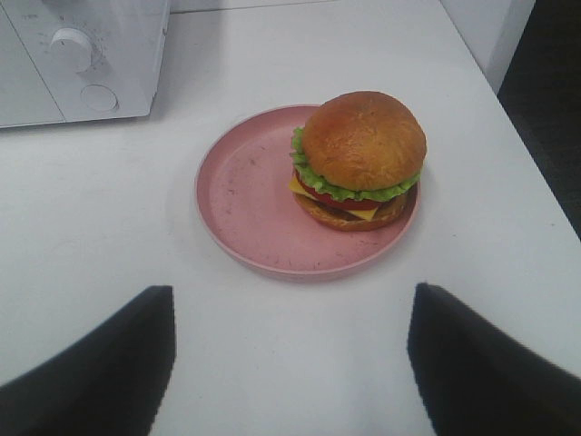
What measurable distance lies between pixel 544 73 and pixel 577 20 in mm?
432

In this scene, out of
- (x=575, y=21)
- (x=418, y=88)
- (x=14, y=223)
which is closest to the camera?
(x=14, y=223)

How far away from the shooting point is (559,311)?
0.359m

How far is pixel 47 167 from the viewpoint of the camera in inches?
18.92

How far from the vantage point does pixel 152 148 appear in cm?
49.2

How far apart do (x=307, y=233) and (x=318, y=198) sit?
48 mm

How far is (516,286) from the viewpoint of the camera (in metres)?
0.374

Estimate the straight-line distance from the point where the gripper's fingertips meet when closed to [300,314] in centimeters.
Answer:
25.1

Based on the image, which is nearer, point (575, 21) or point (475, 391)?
point (475, 391)

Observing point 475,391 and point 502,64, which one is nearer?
point 475,391

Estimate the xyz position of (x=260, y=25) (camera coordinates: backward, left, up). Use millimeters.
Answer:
(-631, 43, 242)

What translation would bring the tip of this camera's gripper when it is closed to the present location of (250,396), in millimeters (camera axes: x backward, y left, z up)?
(-205, 29, -108)

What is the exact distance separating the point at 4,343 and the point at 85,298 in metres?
0.065

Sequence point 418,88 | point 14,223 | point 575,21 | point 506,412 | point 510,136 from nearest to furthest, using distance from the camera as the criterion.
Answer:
point 506,412 → point 14,223 → point 510,136 → point 418,88 → point 575,21

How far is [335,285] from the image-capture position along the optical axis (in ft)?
1.245

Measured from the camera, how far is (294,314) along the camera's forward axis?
364 millimetres

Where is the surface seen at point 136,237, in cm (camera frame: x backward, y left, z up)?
(-41.9, 14.2, -3.4)

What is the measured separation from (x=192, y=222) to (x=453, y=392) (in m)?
0.355

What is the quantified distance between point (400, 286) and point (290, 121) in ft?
0.690

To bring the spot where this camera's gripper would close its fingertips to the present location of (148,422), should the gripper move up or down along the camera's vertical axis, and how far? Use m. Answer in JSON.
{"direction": "down", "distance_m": 0.019}

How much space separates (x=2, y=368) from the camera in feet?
1.136

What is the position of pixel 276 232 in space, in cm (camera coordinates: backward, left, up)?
(-41.2, 1.3, -2.9)

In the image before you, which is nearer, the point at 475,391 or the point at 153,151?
the point at 475,391

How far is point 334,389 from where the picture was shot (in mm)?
326

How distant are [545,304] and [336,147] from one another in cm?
20.7

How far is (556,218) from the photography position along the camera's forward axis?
417mm

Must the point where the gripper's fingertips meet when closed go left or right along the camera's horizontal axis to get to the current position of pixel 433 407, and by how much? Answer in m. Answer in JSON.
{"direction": "right", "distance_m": 0.033}
